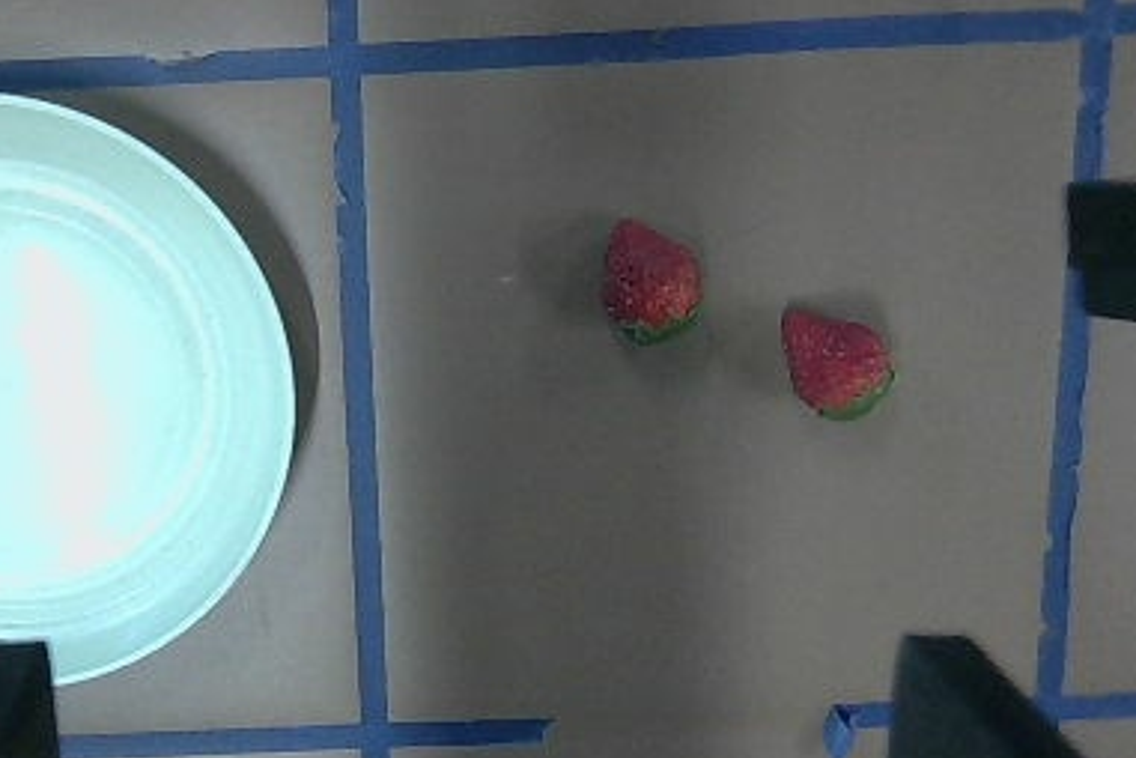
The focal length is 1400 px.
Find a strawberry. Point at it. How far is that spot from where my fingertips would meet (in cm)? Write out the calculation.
Where the fingertips would meet: pixel (470, 682), depth ~ 15.9 cm
Strawberry: pixel (654, 282), depth ~ 43.2 cm
Ahead = object depth - fingertip depth = 43.2 - 15.9 = 27.3 cm
Right of the fingertips ~ 7.7 cm
Down from the fingertips ~ -5.8 cm
Straight-line distance = sqrt(ahead**2 + right**2 + down**2) = sqrt(27.3**2 + 7.7**2 + (-5.8)**2) = 29.0 cm
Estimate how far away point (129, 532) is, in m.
0.472
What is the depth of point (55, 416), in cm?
46.4
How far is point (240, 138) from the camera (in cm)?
45.0
